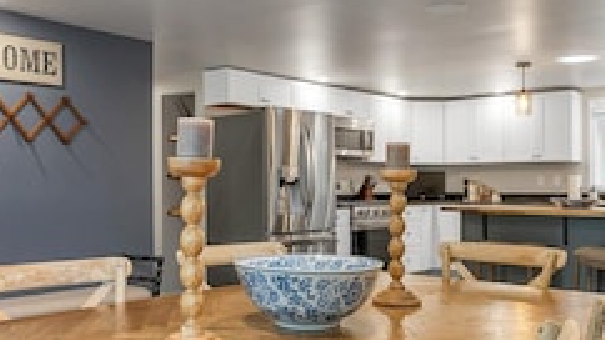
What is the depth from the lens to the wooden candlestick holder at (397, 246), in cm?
201.4
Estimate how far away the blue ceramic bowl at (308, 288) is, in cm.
156.5
